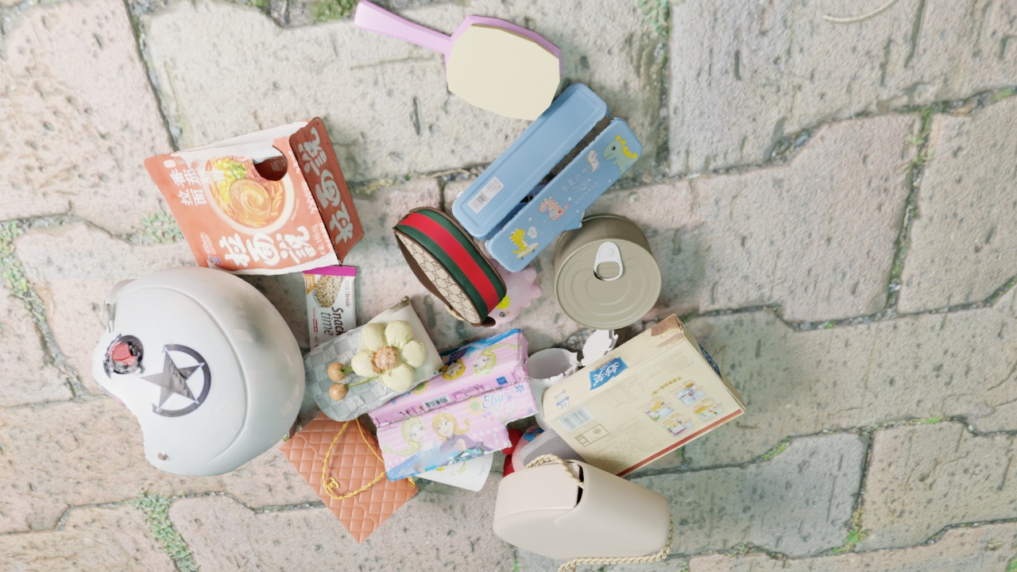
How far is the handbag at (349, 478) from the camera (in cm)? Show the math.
Edge pixels: (309, 422), (390, 517)
Real size ≈ 17.5 cm
Size in the image = √((390 − 309)² + (517 − 422)²) = 125 px
Focal length ≈ 730 px
Depth = focal length × real size ÷ size in the image = 730 × 17.5 ÷ 125 = 102.2 cm
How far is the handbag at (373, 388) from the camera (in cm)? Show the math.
Edge pixels: (308, 395), (426, 330)
Real size ≈ 17.2 cm
Size in the image = √((426 − 308)² + (395 − 330)²) = 135 px
Depth = focal length × real size ÷ size in the image = 730 × 17.2 ÷ 135 = 93.0 cm
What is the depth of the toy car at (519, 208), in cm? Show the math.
Edge pixels: (463, 229), (582, 213)
Real size ≈ 14.2 cm
Size in the image = √((582 − 463)² + (229 − 213)²) = 120 px
Depth = focal length × real size ÷ size in the image = 730 × 14.2 ÷ 120 = 86.4 cm
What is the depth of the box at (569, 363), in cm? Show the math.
Edge pixels: (613, 330), (538, 424)
Real size ≈ 16.3 cm
Size in the image = √((613 − 538)² + (424 − 330)²) = 120 px
Depth = focal length × real size ÷ size in the image = 730 × 16.3 ÷ 120 = 99.2 cm
